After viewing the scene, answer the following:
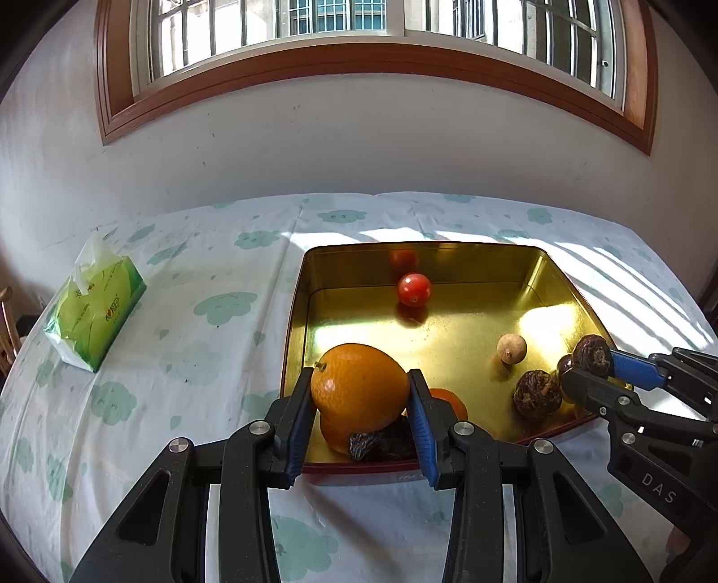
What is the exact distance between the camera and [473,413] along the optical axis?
169mm

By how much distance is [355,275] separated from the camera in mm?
253

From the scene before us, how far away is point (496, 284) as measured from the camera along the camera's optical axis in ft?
0.870

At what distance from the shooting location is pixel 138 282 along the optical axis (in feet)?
0.840

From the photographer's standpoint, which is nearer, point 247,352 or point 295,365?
point 295,365

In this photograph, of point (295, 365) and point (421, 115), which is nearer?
point (295, 365)

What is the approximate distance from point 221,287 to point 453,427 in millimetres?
272

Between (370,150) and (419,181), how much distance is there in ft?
0.404

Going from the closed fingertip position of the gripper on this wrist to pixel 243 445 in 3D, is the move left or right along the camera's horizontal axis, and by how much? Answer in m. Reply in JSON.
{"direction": "left", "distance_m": 0.032}

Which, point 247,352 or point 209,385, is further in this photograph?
point 247,352

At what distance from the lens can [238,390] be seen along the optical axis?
0.183 m

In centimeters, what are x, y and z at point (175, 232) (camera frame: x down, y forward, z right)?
(-11.8, 37.7, -30.8)

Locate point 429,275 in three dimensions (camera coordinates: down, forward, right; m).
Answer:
(-0.027, 0.258, 0.067)

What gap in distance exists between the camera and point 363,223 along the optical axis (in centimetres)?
36.1

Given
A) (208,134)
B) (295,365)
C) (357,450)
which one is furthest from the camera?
(208,134)

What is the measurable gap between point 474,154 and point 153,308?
2.048 ft

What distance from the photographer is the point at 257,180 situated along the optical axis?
0.538m

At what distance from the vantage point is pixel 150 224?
0.416 metres

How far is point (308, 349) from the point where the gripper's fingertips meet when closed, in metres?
0.092

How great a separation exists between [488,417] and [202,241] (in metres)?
0.405

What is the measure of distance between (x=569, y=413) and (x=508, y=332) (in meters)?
0.093

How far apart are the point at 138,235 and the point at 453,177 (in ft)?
2.150

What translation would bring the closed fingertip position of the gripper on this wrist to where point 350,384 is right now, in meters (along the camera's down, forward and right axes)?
(-0.007, -0.040, -0.003)

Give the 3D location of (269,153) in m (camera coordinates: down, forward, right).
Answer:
(-0.317, 0.498, -0.190)

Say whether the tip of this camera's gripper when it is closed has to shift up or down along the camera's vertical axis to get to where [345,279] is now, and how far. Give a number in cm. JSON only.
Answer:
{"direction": "up", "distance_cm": 5.7}

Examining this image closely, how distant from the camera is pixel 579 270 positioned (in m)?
0.290

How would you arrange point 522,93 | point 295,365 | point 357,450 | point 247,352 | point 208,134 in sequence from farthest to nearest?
point 208,134
point 522,93
point 247,352
point 295,365
point 357,450
